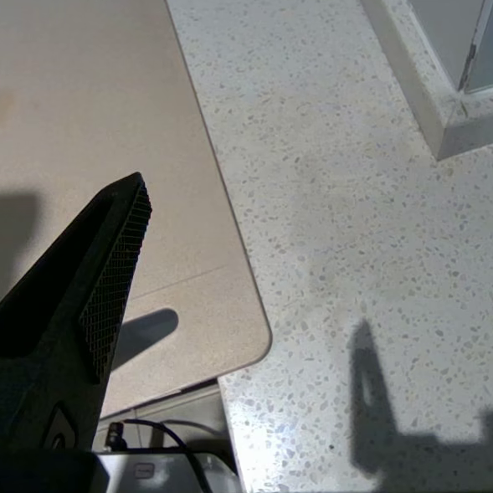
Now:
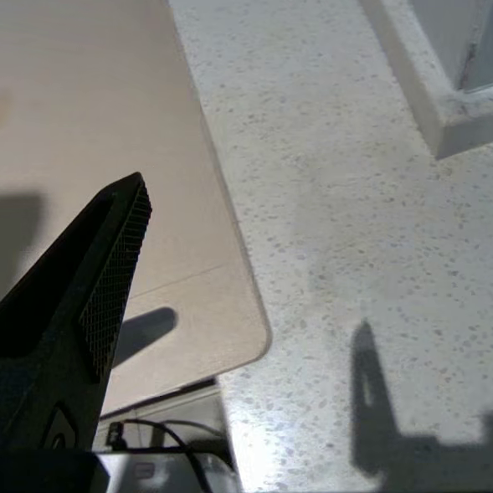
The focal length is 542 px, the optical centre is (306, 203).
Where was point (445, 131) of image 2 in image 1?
[446, 132]
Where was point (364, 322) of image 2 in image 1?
[364, 323]
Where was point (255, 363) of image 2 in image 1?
[256, 365]
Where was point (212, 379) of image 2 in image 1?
[212, 380]
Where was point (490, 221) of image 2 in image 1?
[491, 222]
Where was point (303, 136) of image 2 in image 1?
[303, 136]
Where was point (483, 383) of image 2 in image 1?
[484, 384]
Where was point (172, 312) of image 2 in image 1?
[172, 313]
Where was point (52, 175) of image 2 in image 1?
[50, 175]
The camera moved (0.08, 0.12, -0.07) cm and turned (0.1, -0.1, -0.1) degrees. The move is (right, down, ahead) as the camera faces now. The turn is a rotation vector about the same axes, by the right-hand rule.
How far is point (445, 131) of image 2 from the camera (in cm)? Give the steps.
Match in image 1: (446, 132)
Lens distortion: small
Corrected for the turn = (446, 132) rotated by (-0.1, 0.1, 0.1) degrees = (447, 133)
Shift in x = 447 - 445 = 2 px, too small to triangulate
Depth by eye ~ 33.4 cm
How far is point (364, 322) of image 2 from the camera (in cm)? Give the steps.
Match in image 1: (364, 323)
Lens distortion: small
Corrected for the turn = (364, 323) rotated by (-0.1, 0.1, 0.1) degrees = (365, 324)
Shift in y = 324 - 322 = 2 px, too small to triangulate
Depth by eye ~ 31.5 cm
